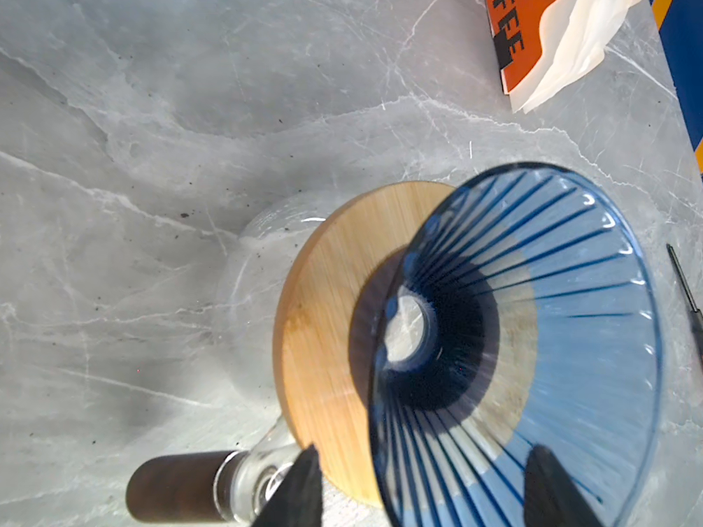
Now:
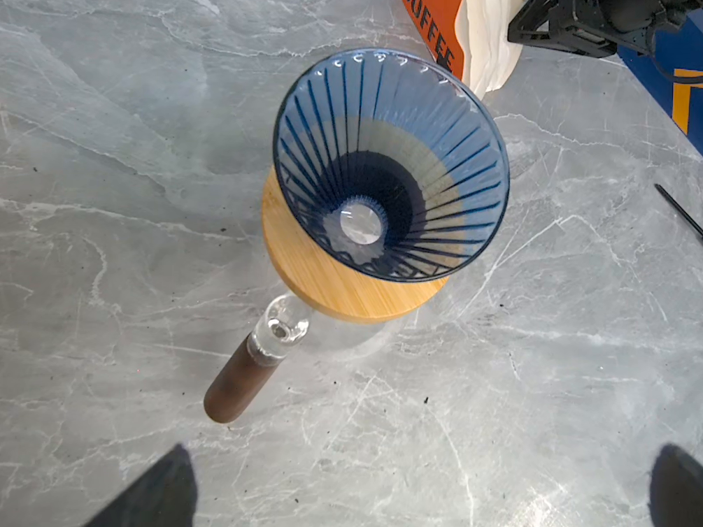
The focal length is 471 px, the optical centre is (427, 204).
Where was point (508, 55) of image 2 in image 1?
[584, 69]
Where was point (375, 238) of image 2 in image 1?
[418, 355]
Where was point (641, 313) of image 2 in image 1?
hidden
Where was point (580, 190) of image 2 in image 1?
hidden
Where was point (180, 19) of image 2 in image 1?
out of view
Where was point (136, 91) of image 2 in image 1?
out of view
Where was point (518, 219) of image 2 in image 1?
hidden
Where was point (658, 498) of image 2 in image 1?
on the gripper
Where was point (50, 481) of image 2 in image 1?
out of view
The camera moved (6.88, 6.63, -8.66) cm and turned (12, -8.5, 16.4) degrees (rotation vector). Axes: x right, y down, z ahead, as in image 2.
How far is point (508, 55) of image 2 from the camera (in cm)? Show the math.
Same point in image 1: (584, 69)
Lens distortion: small, but non-square pixels can throw off triangulation
Depth by eye ≈ 41.5 cm
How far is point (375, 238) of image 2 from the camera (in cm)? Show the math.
Same point in image 1: (418, 355)
Lens distortion: small, but non-square pixels can throw off triangulation
Depth by eye ≈ 24.6 cm
